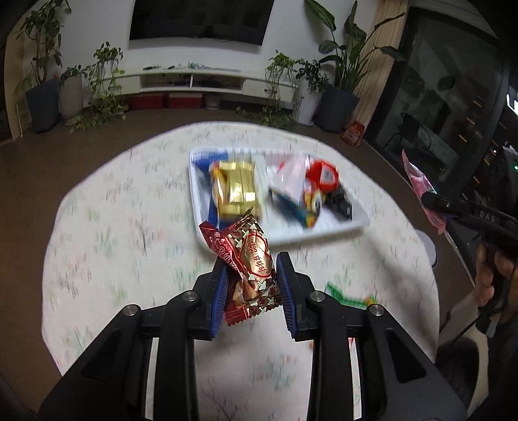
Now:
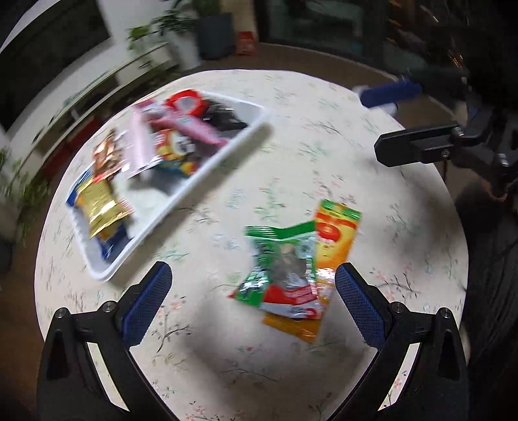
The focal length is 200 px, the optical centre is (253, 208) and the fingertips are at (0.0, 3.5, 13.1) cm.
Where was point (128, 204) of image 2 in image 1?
[261, 208]
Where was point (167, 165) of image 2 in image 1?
[300, 209]
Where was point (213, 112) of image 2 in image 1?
[338, 194]
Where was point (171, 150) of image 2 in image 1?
[310, 203]
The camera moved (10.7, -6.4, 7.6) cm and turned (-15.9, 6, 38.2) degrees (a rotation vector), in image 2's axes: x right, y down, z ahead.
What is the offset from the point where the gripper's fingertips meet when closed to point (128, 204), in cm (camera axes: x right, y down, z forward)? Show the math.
Same point in image 1: (261, 208)
Lens distortion: too large to triangulate
Depth ≈ 21.0 cm
Right of the camera ≈ -15.2 cm
Down from the camera ≈ -0.5 cm
Offset = (right, down, depth) - fingertips = (-15.2, -0.5, 21.0) - (0.0, 3.5, 13.1) = (-15.2, -4.0, 7.9) cm
Between the fingers? no
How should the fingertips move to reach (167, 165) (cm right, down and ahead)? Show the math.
Same point in image 1: (300, 209)
Lens distortion: too large to triangulate
Depth ≈ 22.7 cm
Right of the camera ≈ -10.6 cm
Down from the camera ≈ -5.3 cm
Offset = (right, down, depth) - fingertips = (-10.6, -5.3, 22.7) - (0.0, 3.5, 13.1) = (-10.6, -8.8, 9.6) cm
Between the fingers? no
